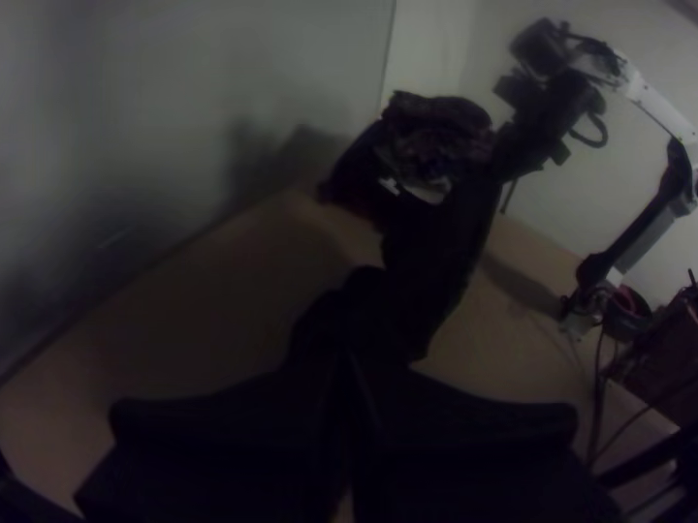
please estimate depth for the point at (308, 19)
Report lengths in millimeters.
663 mm

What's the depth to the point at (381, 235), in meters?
0.665 m

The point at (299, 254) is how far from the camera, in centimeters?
59.6 cm

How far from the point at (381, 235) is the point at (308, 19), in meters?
0.569 m

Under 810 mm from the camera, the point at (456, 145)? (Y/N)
Y

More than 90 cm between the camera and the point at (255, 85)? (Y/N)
N

